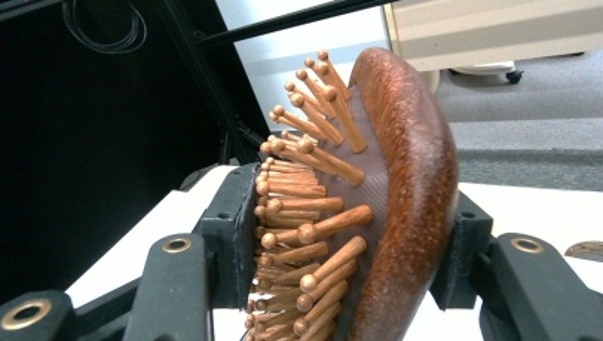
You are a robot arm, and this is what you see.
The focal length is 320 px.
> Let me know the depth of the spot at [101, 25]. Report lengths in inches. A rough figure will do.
46 in
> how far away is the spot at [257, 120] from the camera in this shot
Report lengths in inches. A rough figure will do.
59 in
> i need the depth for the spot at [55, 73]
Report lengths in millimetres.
1073 mm
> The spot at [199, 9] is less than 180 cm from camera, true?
Yes
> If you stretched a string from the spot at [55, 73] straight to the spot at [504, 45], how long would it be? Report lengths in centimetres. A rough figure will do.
152 cm
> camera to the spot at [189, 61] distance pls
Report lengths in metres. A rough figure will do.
1.34 m
